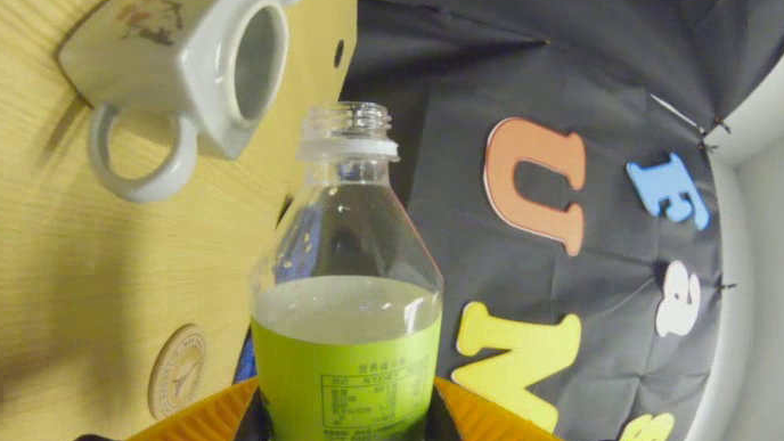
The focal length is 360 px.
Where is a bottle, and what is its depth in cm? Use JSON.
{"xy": [346, 277], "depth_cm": 9.2}
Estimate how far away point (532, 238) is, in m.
0.738
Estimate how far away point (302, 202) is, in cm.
10.6
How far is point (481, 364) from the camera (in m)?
0.641
